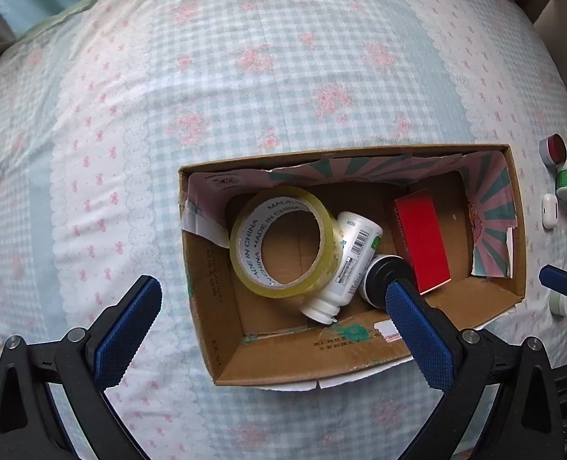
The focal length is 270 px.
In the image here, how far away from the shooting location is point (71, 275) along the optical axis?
271 millimetres

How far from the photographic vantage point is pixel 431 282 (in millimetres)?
244

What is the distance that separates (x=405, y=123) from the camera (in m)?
0.282

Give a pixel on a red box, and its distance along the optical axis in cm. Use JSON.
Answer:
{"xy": [422, 237], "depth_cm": 24.4}

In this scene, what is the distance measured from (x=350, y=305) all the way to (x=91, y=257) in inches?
12.43

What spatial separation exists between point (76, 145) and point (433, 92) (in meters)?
0.503

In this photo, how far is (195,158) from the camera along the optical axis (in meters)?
0.279

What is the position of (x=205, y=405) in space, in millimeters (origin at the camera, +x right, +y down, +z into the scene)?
(-94, 224, 273)

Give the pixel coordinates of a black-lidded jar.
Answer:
[382, 281]

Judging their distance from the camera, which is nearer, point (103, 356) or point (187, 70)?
point (103, 356)

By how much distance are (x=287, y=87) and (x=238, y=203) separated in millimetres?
149

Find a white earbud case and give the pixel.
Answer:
(549,211)

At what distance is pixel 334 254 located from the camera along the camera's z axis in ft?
0.709

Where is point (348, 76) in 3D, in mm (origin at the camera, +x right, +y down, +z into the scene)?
(83, -187, 283)

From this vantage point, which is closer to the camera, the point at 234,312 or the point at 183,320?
the point at 234,312

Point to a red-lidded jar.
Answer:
[552,150]

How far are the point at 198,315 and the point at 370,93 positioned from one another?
0.990 feet

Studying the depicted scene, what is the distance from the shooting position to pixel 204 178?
199 millimetres

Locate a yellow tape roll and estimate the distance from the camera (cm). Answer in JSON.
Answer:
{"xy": [283, 241], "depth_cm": 27.7}

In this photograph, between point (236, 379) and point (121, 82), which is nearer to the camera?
point (236, 379)

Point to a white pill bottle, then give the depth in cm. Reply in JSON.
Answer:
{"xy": [346, 267], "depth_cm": 23.5}

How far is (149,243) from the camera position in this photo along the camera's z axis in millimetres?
276

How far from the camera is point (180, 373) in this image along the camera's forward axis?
273 millimetres
